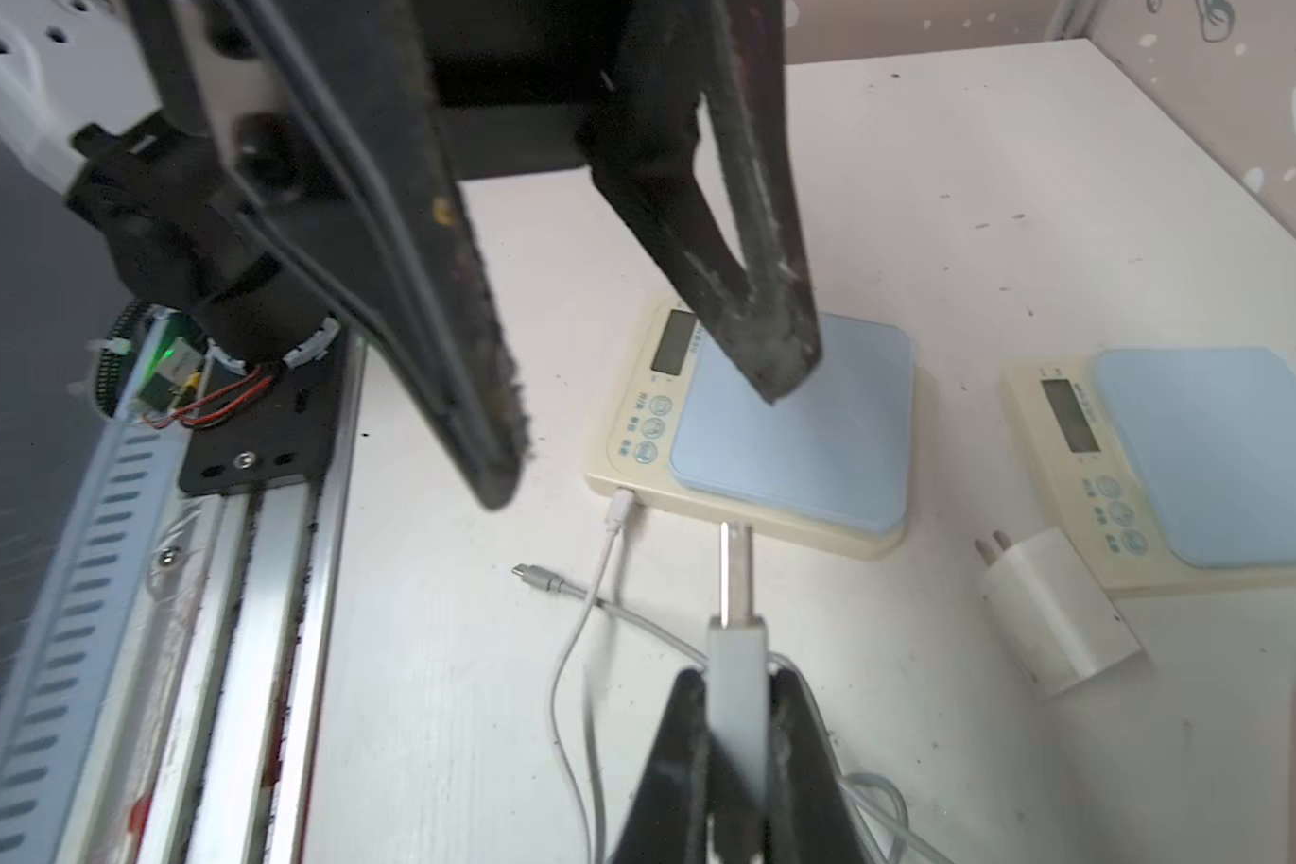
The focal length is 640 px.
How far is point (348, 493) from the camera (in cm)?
35.0
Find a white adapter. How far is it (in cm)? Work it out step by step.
Position in the image: (1063, 630)
Endpoints: (1000, 632), (1091, 574)
Size in the image = √((1091 - 1000)² + (632 - 574)²) = 108 px
Actual size ≈ 5.1 cm
Depth = focal length × actual size / size in the image = 640 × 5.1 / 108 = 30.2 cm
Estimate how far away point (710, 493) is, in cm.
33.5
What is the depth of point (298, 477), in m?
0.348
